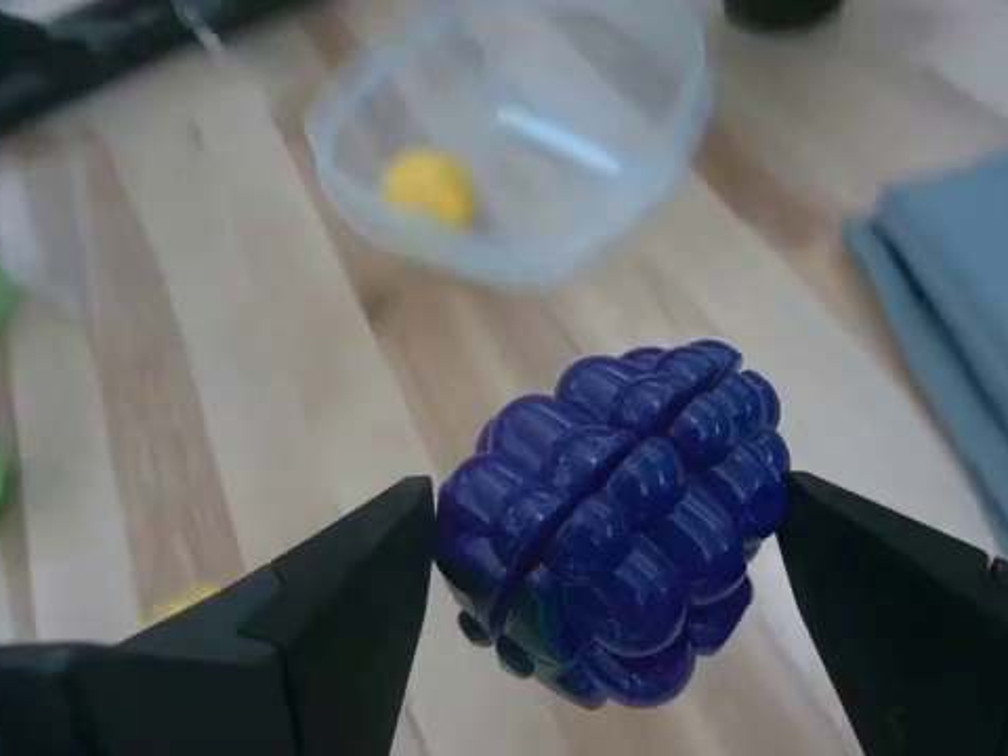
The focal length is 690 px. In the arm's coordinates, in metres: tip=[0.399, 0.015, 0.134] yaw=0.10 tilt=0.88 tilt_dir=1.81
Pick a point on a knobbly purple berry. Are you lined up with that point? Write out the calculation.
Knobbly purple berry: pixel (616, 521)
Spot straight below the gripper: (609, 498)
Gap right in the image ≈ 0.002 m
Gap up in the image ≈ -0.008 m
Image right, in the arm's axes = (cos(yaw), sin(yaw)) = (cos(0.10), sin(0.10)) = (0.995, 0.100)
Image up, in the arm's axes = (-sin(yaw), cos(yaw)) = (-0.100, 0.995)
Move = gap right × image right + gap up × image up = 0.002 × (0.995, 0.100) + (-0.008) × (-0.100, 0.995) = (0.003, -0.008) m
Target = tip + move = (0.399, 0.015) + (0.003, -0.008) = (0.402, 0.007) m
Length of the move = √(0.003² + (-0.008)²) = 0.009 m
Lined up (within 0.02 m)? 0.009 < 0.02, so yes
